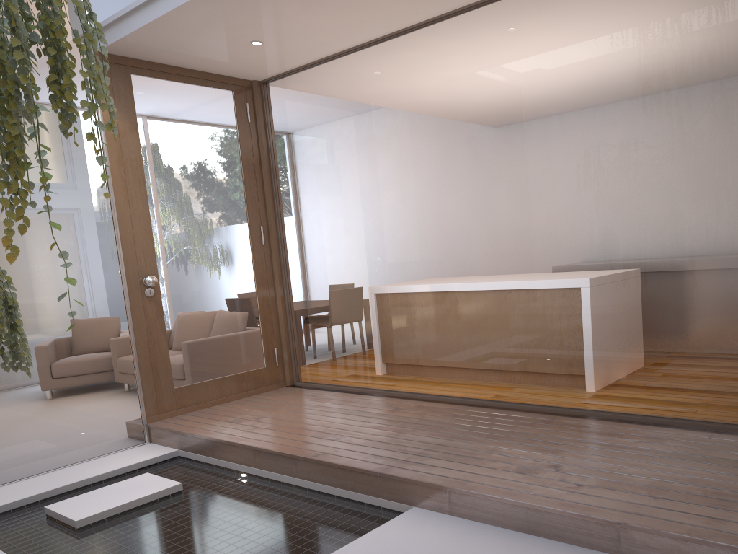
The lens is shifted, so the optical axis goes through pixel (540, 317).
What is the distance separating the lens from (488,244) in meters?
3.79

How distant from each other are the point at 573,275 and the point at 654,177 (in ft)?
2.34

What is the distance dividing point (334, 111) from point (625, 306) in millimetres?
2670

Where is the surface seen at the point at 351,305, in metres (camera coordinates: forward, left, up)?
(4.57, 1.42, 0.09)

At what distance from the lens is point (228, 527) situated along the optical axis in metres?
2.85

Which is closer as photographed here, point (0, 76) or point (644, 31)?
point (0, 76)

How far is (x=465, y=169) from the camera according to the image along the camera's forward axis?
3.80 metres

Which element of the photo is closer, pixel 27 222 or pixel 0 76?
pixel 27 222

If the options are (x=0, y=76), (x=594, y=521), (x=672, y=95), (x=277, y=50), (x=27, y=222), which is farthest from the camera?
(x=277, y=50)

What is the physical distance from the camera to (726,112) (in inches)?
114

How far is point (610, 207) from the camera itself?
3298 mm

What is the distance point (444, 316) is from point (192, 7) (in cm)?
227

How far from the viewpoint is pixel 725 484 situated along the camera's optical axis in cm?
245

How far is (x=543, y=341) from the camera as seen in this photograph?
366cm

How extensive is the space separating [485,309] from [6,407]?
284cm

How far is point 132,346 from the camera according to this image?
4.10 m

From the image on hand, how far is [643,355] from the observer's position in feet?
10.9

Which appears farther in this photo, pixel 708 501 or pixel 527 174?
pixel 527 174

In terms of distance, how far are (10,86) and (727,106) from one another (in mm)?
2625

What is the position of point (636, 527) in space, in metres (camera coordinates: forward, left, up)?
(2.16, -0.36, -0.75)

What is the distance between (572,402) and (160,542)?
215 centimetres

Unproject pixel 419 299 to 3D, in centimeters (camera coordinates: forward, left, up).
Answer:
(417, 83, 13)

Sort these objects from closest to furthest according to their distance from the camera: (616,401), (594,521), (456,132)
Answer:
(594,521), (616,401), (456,132)
